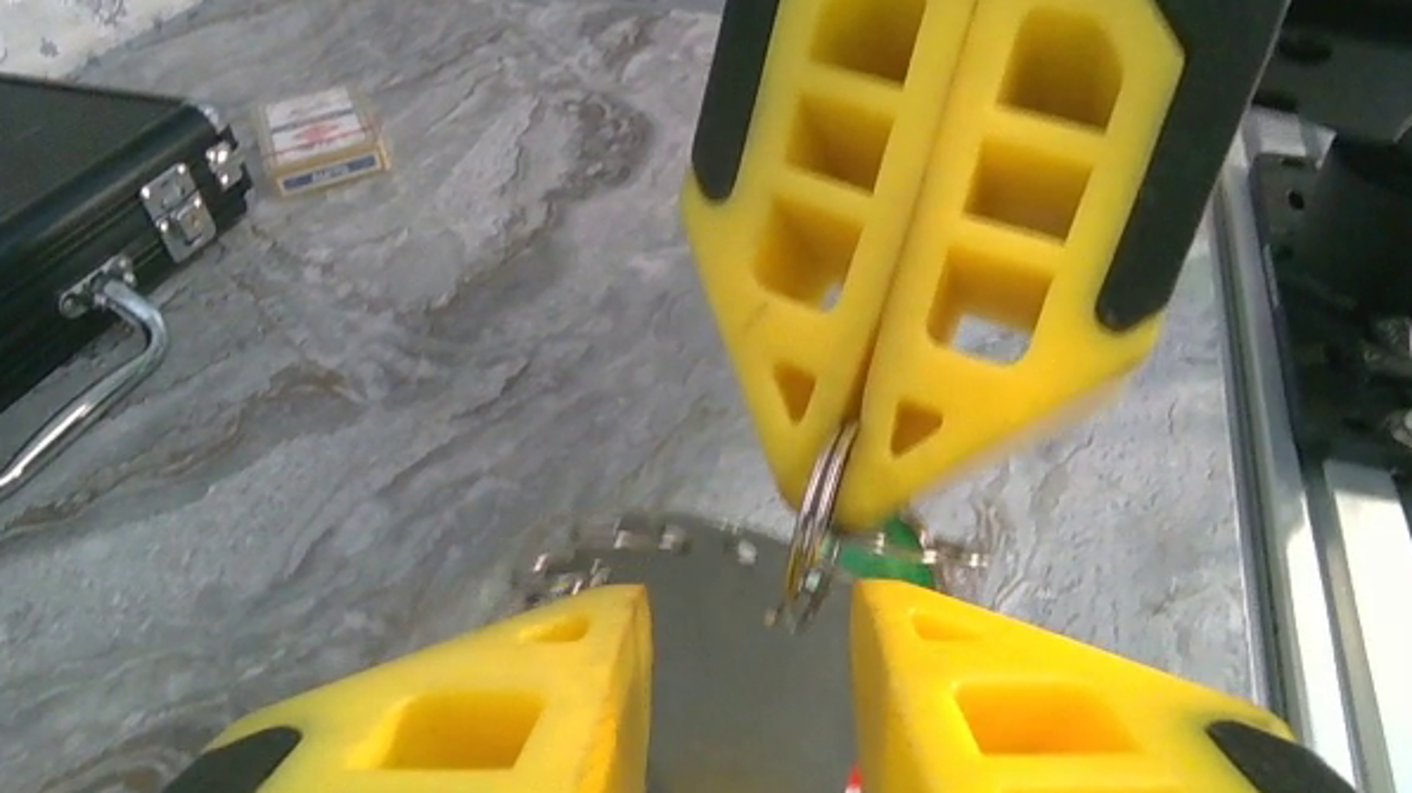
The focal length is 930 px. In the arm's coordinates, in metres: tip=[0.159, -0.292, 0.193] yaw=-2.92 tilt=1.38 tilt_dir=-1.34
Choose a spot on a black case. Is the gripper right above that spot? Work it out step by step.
Black case: at (81, 176)
Spot straight below the gripper: below the picture
Error right in the picture: about -0.288 m
Error up in the picture: about 0.288 m
Picture right, in the arm's axes = (cos(yaw), sin(yaw)) = (cos(-2.92), sin(-2.92)) = (-0.976, -0.220)
Picture up, in the arm's axes = (-sin(yaw), cos(yaw)) = (0.220, -0.976)
Move = error right * picture right + error up * picture up = -0.288 * (-0.976, -0.220) + 0.288 * (0.220, -0.976) = (0.344, -0.218) m
Goal = tip + move = (0.159, -0.292) + (0.344, -0.218) = (0.503, -0.510) m
Length of the move = sqrt(0.344^2 + (-0.218)^2) = 0.407 m
Lined up (within 0.02 m)? 0.407 >= 0.02, so no
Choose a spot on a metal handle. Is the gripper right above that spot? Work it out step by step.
Metal handle: at (107, 294)
Spot straight below the gripper: below the picture
Error right in the picture: about -0.276 m
Error up in the picture: about 0.255 m
Picture right, in the arm's axes = (cos(yaw), sin(yaw)) = (cos(-2.92), sin(-2.92)) = (-0.976, -0.220)
Picture up, in the arm's axes = (-sin(yaw), cos(yaw)) = (0.220, -0.976)
Move = error right * picture right + error up * picture up = -0.276 * (-0.976, -0.220) + 0.255 * (0.220, -0.976) = (0.325, -0.188) m
Goal = tip + move = (0.159, -0.292) + (0.325, -0.188) = (0.484, -0.480) m
Length of the move = sqrt(0.325^2 + (-0.188)^2) = 0.375 m
Lined up (within 0.02 m)? 0.375 >= 0.02, so no
